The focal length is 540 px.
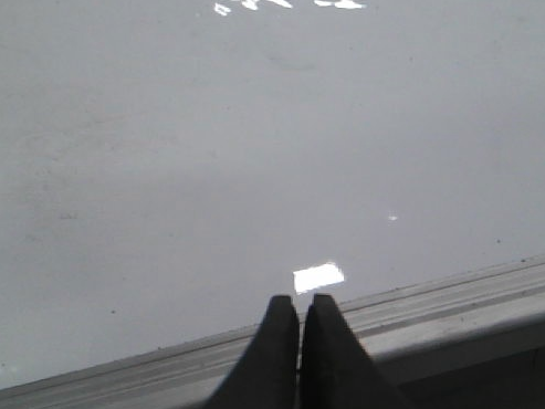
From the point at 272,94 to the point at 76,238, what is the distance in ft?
0.32

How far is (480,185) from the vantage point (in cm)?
21.4

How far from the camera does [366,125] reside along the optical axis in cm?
22.9

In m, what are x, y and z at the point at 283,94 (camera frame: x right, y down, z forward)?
(0.005, -0.047, 0.232)

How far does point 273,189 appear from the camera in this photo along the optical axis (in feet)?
0.71

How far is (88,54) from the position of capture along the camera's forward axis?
9.05 inches

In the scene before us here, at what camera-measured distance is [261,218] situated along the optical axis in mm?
209

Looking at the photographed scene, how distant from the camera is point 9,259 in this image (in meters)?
0.20

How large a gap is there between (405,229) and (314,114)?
63 mm

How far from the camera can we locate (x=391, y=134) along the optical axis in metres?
0.23

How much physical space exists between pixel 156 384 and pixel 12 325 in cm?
5.8

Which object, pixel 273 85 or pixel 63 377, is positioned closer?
pixel 63 377

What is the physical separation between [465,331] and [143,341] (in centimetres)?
10.2

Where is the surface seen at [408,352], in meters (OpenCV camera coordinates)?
(0.042, 0.045, 0.168)

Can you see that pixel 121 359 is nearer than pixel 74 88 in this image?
Yes

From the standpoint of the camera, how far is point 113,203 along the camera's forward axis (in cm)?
21.1

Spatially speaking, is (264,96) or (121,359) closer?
(121,359)

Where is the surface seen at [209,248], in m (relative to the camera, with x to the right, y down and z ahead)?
(-0.023, 0.016, 0.203)

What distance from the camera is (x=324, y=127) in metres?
0.23

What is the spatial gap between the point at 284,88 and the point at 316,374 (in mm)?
166

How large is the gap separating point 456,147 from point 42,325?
0.557ft
